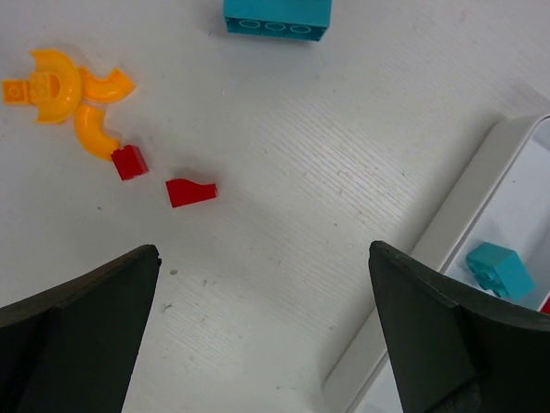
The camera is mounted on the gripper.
The z-distance from the camera to the spot at <270, 159> is 26.8 centimeters.
The spot at <258, 87> has a depth from the camera of 26.1 centimeters.
The range from the camera to the spot at <337, 350> is 29.1 centimeters.
Relative to the camera, the spot at <540, 10> sits at a depth of 26.9 centimeters.
From the viewpoint of this photo, the spot at <233, 193> is 26.9 centimeters away.
In the real scene, the spot at <239, 349> and the spot at <461, 313> are separated by 23.5 centimeters, point to point.
As far as I can tell, the spot at <239, 349> is 28.4 centimeters from the camera.
